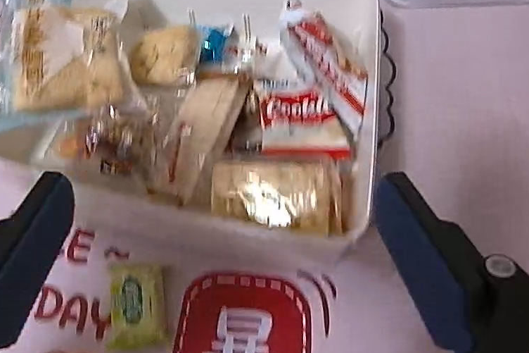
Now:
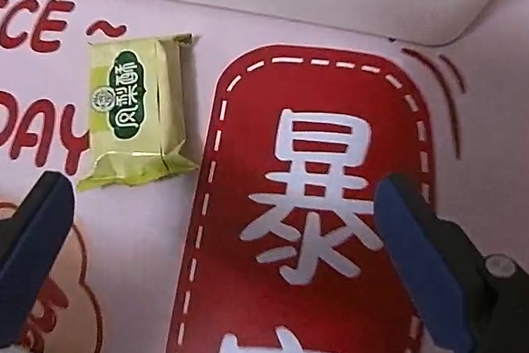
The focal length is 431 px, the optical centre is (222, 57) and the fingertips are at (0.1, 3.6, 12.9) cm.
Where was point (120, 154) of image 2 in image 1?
[130, 333]
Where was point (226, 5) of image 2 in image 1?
[191, 248]
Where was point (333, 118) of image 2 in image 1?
[250, 313]
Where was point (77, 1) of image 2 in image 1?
[96, 232]
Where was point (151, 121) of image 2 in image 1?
[147, 316]
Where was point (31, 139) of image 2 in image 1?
[72, 317]
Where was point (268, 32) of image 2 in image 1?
[216, 263]
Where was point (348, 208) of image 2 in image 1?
out of view
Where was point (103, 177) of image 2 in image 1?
[120, 343]
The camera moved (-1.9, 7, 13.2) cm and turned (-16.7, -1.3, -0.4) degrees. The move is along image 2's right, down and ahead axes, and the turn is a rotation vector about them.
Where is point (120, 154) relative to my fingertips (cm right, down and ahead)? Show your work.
Match in image 1: (130, 333)
Lens distortion: too large to triangulate
Estimated depth ≈ 15.5 cm
Right of the camera ≈ -3.8 cm
Down from the camera ≈ 3.6 cm
From the fingertips = (right, down, depth) − fingertips = (-3.8, 3.6, 15.5) − (0.1, 3.6, 12.9) = (-3.9, 0.0, 2.6) cm
Between the fingers? no
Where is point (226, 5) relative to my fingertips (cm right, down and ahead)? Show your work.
Match in image 1: (191, 248)
Lens distortion: too large to triangulate
Estimated depth ≈ 18.8 cm
Right of the camera = (x − centre x) × depth / focal length = (226 − 222) × 18.8 / 431 = 0.2 cm
Down from the camera = (y − centre y) × depth / focal length = (5 − 57) × 18.8 / 431 = -2.3 cm
From the fingertips = (right, down, depth) − fingertips = (0.2, -2.3, 18.8) − (0.1, 3.6, 12.9) = (0.1, -5.9, 5.9) cm
Between the fingers? no
